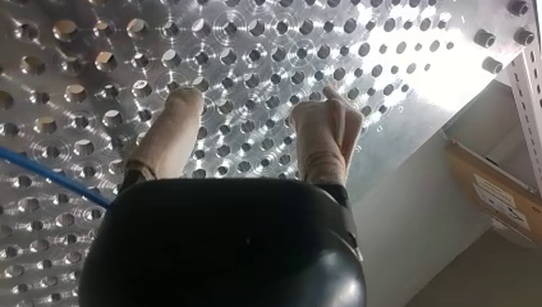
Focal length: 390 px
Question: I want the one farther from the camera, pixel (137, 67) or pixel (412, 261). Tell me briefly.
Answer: Measured from the camera, the farther of pixel (137, 67) and pixel (412, 261) is pixel (412, 261).

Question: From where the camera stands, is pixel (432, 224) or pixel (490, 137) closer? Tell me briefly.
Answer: Between pixel (432, 224) and pixel (490, 137), the one more in the foreground is pixel (490, 137).

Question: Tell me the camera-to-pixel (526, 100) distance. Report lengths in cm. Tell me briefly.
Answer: Along the camera's viewing axis, pixel (526, 100) is 79.6 cm out.

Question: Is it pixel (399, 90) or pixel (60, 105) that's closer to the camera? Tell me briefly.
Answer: Between pixel (399, 90) and pixel (60, 105), the lens is nearest to pixel (60, 105).

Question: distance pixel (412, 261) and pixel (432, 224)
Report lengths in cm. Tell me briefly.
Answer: A string stretched from pixel (412, 261) to pixel (432, 224) would measure 24.6 cm.

